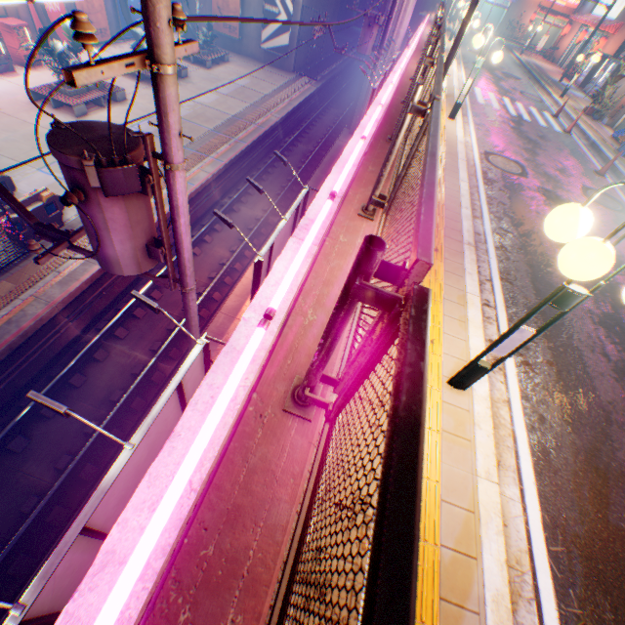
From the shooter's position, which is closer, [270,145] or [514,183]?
[514,183]

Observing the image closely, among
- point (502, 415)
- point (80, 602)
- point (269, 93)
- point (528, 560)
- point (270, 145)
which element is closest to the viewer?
point (80, 602)

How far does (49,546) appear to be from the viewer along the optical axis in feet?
24.1

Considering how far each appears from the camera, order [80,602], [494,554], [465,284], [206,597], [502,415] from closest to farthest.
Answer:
[206,597]
[80,602]
[494,554]
[502,415]
[465,284]

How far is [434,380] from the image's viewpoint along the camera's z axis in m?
3.66

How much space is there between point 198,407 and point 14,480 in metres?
9.09

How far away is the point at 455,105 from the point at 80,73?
11687 mm

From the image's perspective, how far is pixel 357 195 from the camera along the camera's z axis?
3.94 metres

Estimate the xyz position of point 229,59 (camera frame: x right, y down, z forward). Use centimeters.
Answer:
(-769, -2362, 2912)

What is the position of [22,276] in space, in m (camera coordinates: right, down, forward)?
(-9.40, -1.16, 10.15)

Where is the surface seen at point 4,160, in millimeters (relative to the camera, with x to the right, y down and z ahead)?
(-13241, -6526, 13430)

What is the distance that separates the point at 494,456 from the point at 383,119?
5920 mm

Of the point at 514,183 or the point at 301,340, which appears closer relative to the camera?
the point at 301,340

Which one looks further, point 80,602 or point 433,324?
point 433,324

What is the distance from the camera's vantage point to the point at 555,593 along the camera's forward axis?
2762mm

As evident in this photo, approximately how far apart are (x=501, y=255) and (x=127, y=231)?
6467mm

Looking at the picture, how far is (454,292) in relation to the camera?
15.7 feet

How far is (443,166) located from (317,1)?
34441 millimetres

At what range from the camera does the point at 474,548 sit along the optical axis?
2.65m

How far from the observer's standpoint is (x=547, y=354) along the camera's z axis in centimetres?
468

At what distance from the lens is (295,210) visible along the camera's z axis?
622 cm

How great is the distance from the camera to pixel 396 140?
9.98ft

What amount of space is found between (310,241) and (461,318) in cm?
251
